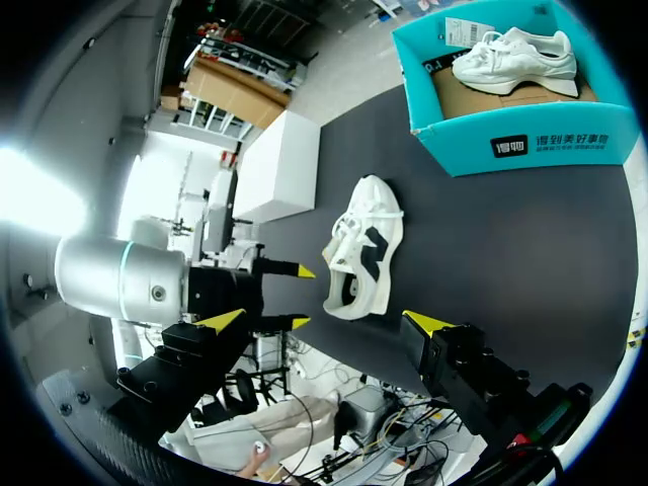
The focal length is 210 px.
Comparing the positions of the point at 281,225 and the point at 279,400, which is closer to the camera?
the point at 281,225

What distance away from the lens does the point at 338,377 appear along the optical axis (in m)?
1.423

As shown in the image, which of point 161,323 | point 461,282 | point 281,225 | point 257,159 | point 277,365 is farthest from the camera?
point 277,365

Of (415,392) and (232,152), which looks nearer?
(415,392)

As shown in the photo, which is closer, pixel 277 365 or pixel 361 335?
pixel 361 335

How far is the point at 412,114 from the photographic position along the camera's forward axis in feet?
0.756

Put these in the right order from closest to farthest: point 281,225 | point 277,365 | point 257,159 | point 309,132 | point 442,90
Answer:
point 442,90, point 309,132, point 257,159, point 281,225, point 277,365

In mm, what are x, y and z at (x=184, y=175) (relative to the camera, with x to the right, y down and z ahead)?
(-2970, -1330, 3717)

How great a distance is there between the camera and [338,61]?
2.053 meters

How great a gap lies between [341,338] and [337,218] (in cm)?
30.4

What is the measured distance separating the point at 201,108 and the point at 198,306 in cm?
516.1

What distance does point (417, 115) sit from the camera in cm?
23.7

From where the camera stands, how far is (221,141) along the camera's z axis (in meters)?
4.342

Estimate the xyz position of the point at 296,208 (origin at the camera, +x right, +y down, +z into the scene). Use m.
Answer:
(-0.085, -0.090, 0.632)

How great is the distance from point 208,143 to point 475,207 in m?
5.314

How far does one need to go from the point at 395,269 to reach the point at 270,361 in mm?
1995

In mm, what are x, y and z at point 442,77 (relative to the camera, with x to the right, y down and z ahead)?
(266, -361, 323)

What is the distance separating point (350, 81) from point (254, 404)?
3669 millimetres

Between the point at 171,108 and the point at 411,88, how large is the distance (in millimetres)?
5317

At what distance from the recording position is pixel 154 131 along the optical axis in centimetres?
322.4

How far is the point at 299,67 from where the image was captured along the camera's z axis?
8.553ft

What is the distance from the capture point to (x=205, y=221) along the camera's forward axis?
241.8 cm

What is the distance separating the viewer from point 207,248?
2120 mm
